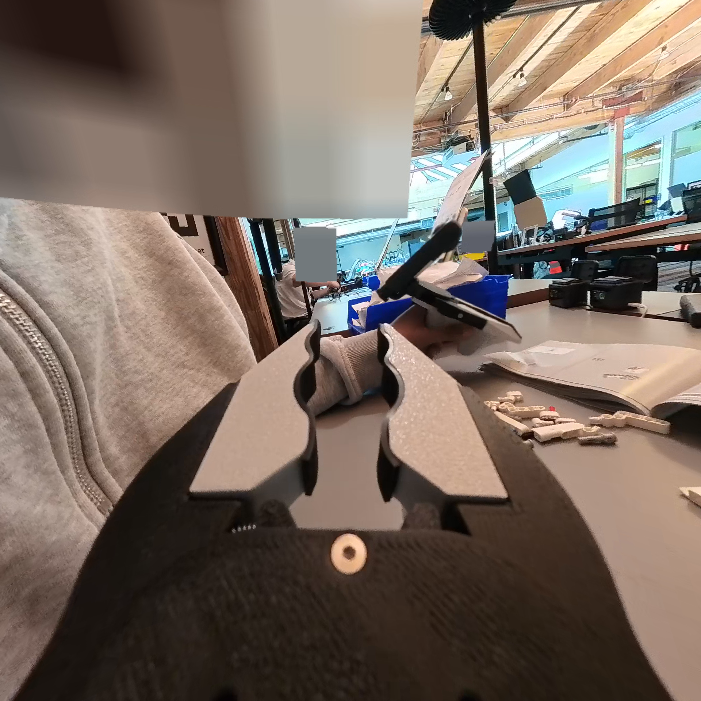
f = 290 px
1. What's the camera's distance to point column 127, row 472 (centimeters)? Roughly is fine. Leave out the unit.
19
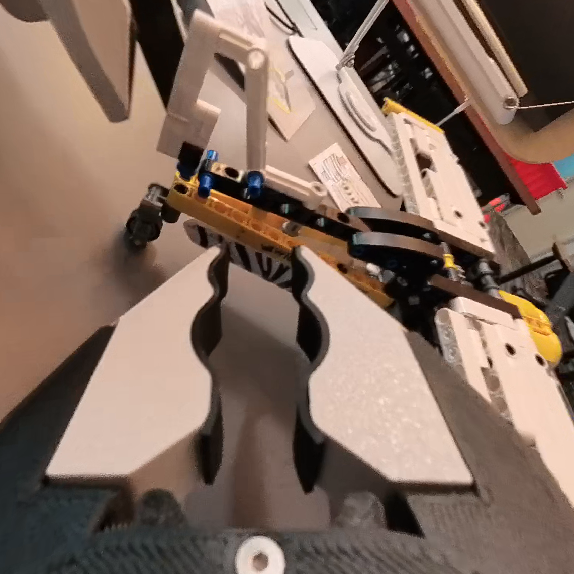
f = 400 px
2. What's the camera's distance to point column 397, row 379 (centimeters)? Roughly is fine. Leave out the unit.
8
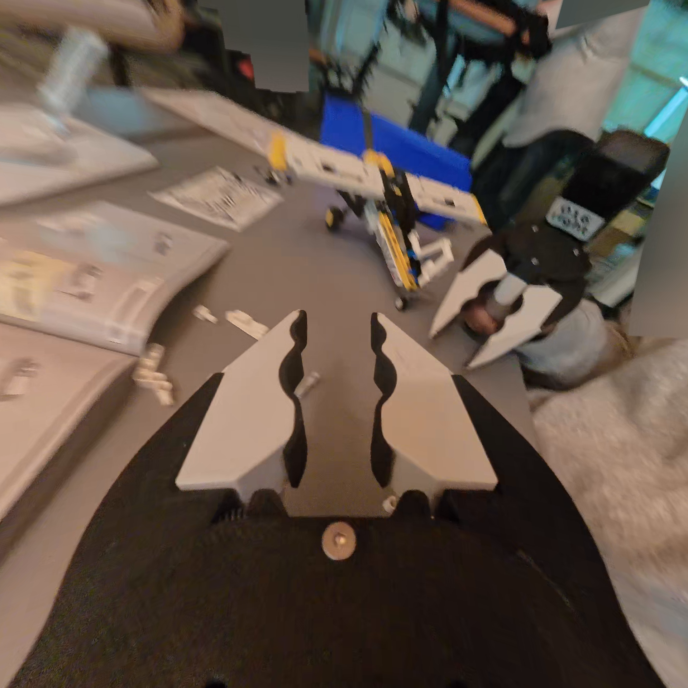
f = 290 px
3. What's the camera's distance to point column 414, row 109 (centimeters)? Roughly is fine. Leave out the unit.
149
